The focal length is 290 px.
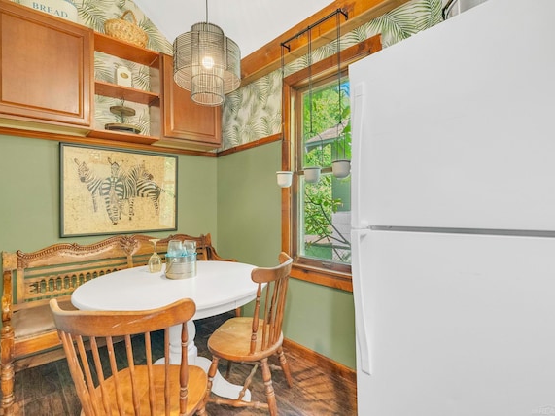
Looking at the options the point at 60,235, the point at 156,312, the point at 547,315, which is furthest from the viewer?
the point at 60,235

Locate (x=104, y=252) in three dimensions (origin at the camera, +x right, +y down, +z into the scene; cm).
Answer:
(-147, 38, 243)

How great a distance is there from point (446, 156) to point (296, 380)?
177 cm

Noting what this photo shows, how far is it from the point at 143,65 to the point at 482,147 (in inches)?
115

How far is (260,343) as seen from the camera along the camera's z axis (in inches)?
64.9

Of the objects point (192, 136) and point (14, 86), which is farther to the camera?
point (192, 136)

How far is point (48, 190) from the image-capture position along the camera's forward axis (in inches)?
89.7

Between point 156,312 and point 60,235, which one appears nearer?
point 156,312

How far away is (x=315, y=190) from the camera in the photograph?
2378 mm

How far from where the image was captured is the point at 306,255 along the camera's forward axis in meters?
2.44

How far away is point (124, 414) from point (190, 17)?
289cm

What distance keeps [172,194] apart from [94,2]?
69.7 inches

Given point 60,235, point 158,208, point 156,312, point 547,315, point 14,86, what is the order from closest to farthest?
point 547,315 → point 156,312 → point 14,86 → point 60,235 → point 158,208

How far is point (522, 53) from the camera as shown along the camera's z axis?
775 mm

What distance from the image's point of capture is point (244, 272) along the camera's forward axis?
1.98 metres

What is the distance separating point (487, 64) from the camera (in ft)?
2.73

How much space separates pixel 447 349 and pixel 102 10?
3.39 m

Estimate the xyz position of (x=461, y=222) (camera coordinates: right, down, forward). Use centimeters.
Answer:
(56, 4, 88)

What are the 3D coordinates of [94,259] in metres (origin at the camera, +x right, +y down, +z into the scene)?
(-1.51, 0.42, 2.37)

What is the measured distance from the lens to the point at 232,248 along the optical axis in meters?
3.05

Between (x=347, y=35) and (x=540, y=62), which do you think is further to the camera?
(x=347, y=35)

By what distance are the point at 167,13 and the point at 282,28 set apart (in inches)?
44.5

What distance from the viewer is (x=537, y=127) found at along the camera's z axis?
76 cm
